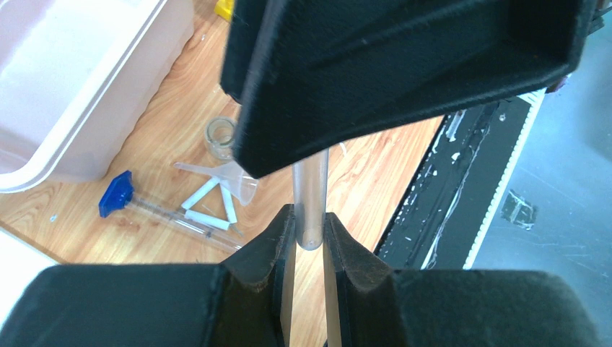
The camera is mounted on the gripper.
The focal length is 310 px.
Please report the left/right offset of the funnel at (237, 181) from the gripper.

3.7 inches to the left

Camera view: the blue cap left or right of the gripper?

left

Compute the distance along the gripper's forward axis from the finger tips to the blue cap.

4.4 inches

Estimate how far from the lens the funnel at (237, 181) is.

15.1 inches

